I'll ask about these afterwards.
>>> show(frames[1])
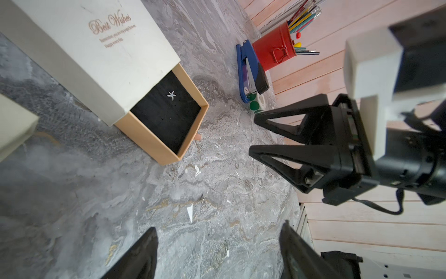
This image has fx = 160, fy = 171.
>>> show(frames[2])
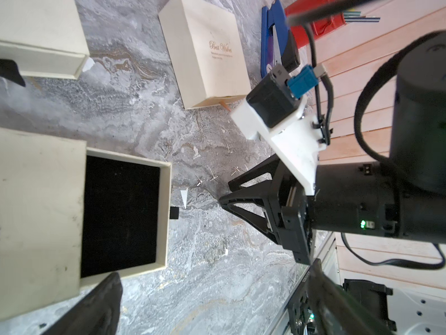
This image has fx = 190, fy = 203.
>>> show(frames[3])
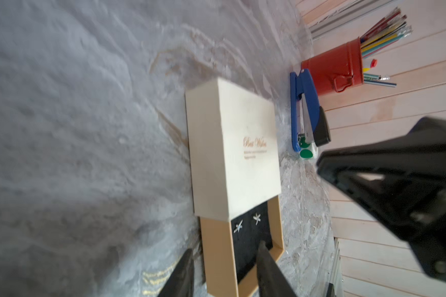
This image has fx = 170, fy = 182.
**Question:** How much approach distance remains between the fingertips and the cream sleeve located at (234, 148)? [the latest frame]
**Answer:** approximately 51 millimetres

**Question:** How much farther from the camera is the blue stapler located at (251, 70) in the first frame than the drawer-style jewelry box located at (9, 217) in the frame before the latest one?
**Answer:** 288 millimetres

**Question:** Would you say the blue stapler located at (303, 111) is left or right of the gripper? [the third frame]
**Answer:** right

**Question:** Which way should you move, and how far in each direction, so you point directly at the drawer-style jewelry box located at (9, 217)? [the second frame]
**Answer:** 89 millimetres to the left, 35 millimetres up

